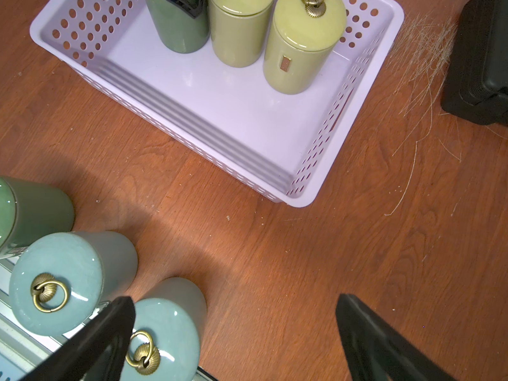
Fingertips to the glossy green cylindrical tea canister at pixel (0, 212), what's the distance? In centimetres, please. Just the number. 23.2
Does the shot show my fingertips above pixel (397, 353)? yes
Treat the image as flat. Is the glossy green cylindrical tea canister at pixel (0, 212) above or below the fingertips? above
